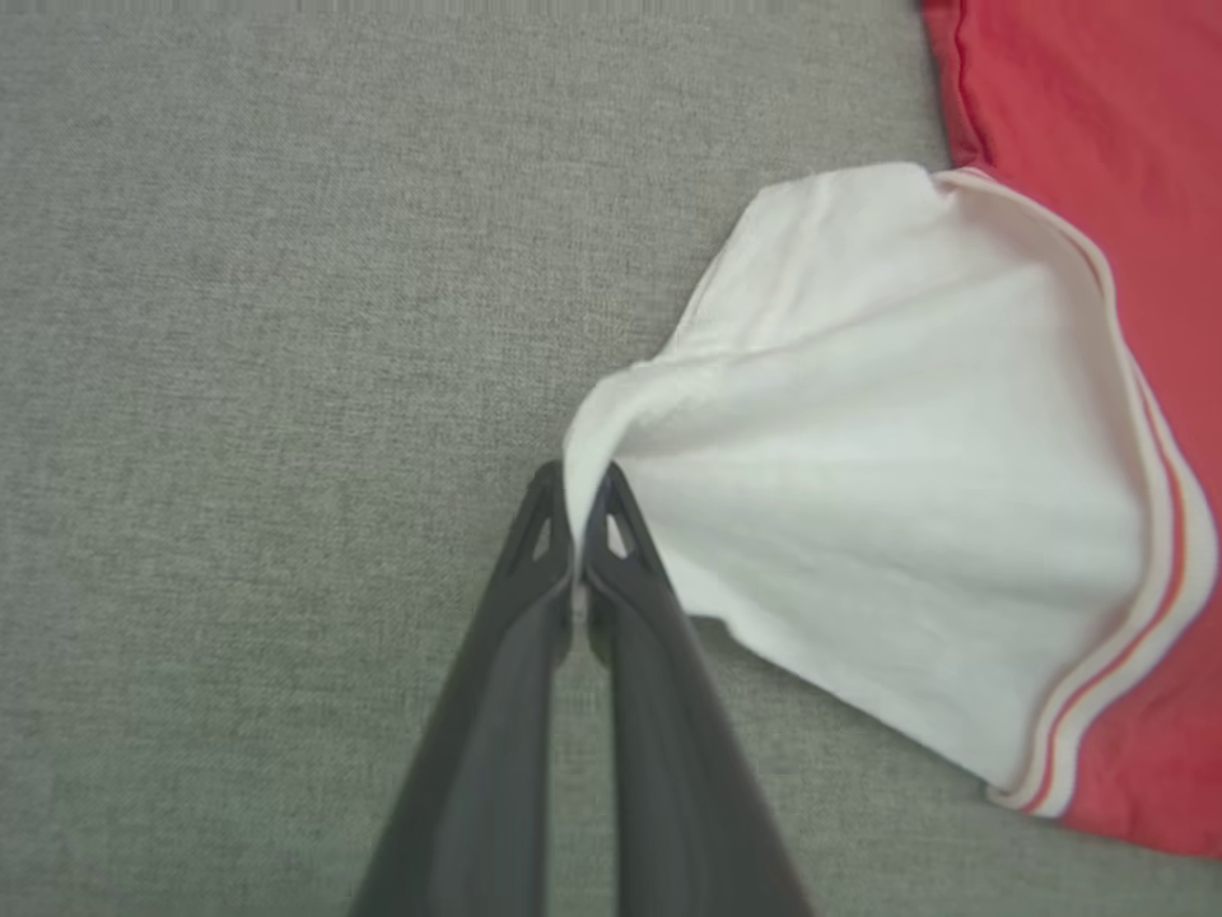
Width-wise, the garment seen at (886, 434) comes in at 12.3 cm.
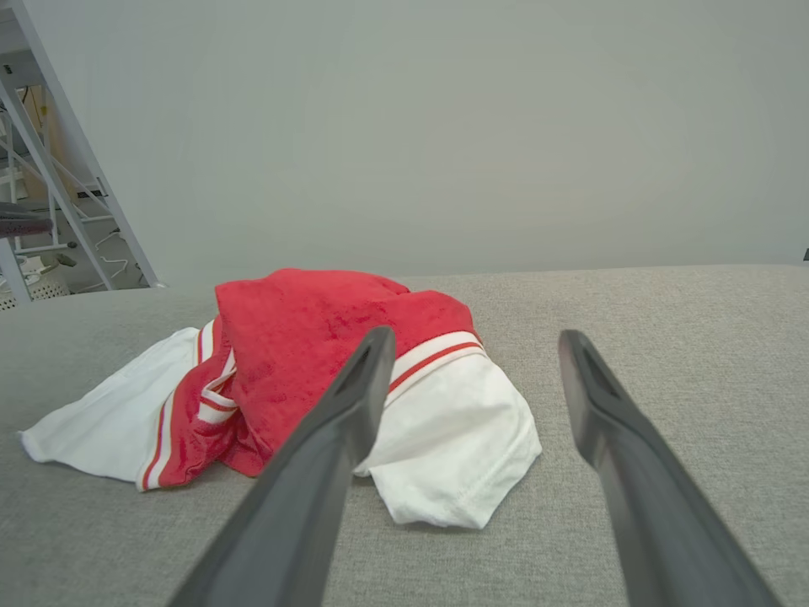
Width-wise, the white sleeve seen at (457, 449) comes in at 9.2 cm.
